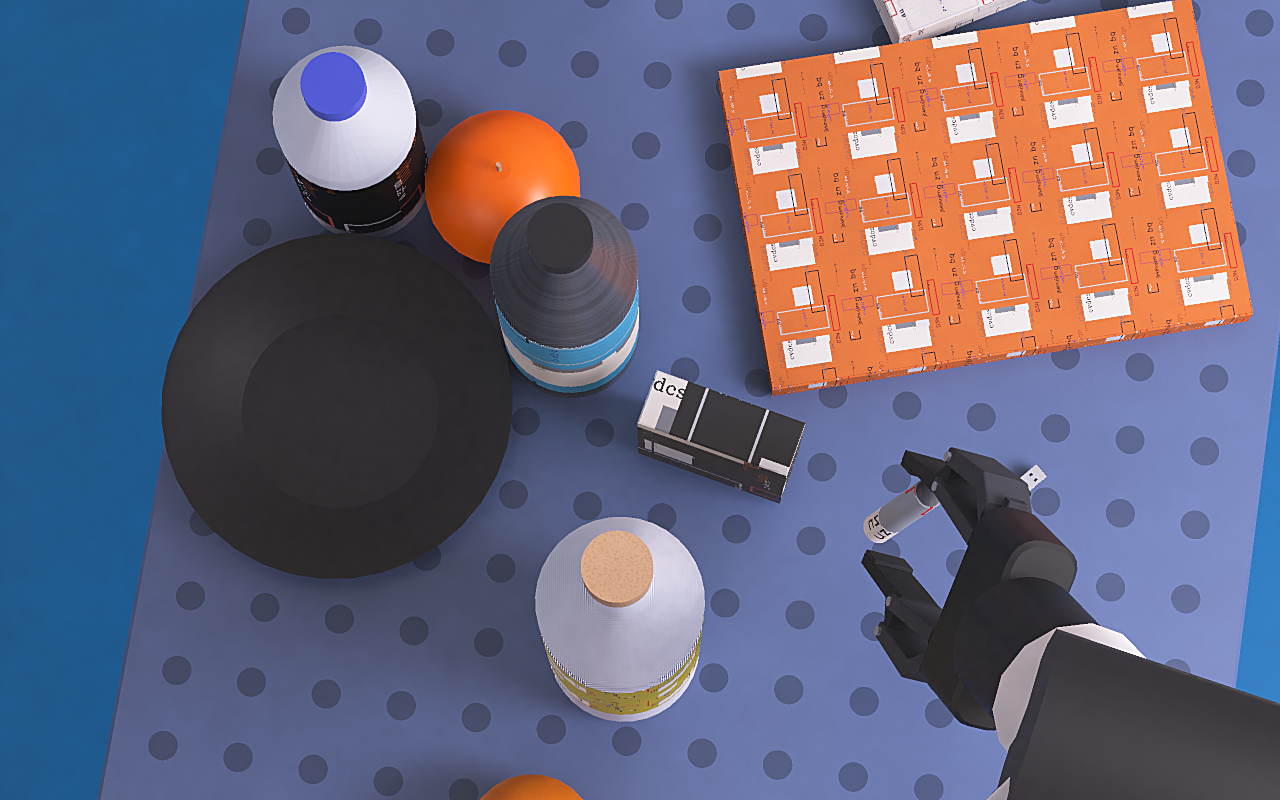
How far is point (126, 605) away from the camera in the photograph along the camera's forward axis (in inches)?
91.88

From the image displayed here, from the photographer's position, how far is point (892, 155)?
1.673 metres

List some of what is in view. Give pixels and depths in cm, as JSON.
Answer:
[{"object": "battery", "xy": [900, 512], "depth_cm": 151.7}, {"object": "bottle", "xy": [621, 617], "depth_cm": 139.5}]

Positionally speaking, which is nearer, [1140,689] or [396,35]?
[1140,689]

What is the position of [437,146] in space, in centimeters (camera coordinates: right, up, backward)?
(-10.2, 12.7, -164.5)

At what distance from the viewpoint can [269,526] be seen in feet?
5.394

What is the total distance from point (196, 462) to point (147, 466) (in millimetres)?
717

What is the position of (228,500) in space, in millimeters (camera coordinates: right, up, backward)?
(-207, -51, -1645)

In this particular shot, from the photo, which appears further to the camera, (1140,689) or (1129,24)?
(1129,24)

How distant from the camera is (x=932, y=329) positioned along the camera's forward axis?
1.656 metres

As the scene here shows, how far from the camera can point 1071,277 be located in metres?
1.661

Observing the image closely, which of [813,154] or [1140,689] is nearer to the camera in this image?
[1140,689]

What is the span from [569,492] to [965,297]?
0.224 meters

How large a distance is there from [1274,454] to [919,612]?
946mm

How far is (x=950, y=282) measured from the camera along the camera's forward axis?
1660 millimetres

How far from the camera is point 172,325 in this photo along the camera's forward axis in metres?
2.371

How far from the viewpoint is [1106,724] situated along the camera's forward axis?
123.8 centimetres

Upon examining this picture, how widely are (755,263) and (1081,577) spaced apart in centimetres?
22.9
